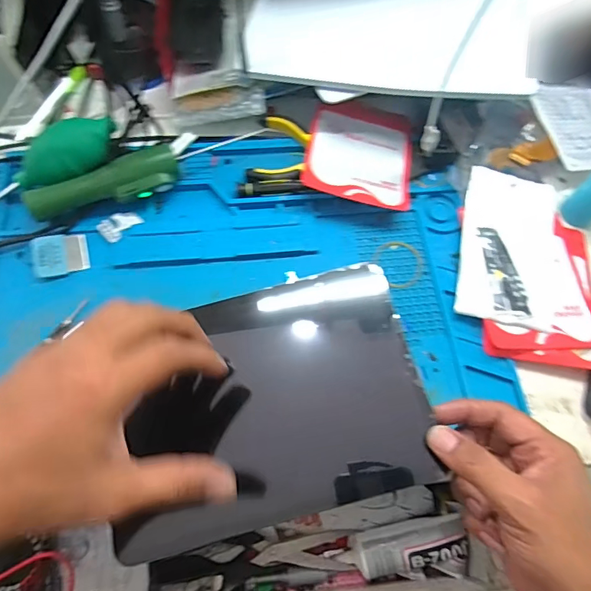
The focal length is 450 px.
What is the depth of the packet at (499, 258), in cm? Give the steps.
Edges: (515, 177), (502, 322)
Real size ~ 13.8 cm
Size in pixels = sqrt((515 - 502)**2 + (322 - 177)**2) = 146 px
Distance = focal length * real size / size in pixels = 450 * 13.8 / 146 = 42.5 cm
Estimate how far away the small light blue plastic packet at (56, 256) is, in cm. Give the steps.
Edges: (31, 260), (88, 251)
Real size ~ 5.2 cm
Size in pixels = sqrt((88 - 31)**2 + (260 - 251)**2) = 58 px
Distance = focal length * real size / size in pixels = 450 * 5.2 / 58 = 40.3 cm
